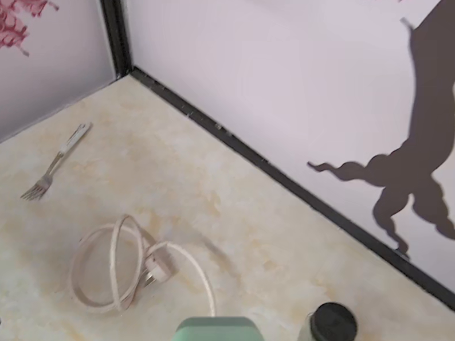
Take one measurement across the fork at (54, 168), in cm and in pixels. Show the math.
True size: about 16.8 cm
Opposite edges: (28, 200), (91, 124)
Size in the image = sqrt((91 - 28)^2 + (200 - 124)^2) = 99 px
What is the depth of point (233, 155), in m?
0.648
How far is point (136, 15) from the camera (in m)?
0.724
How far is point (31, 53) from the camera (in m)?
0.688
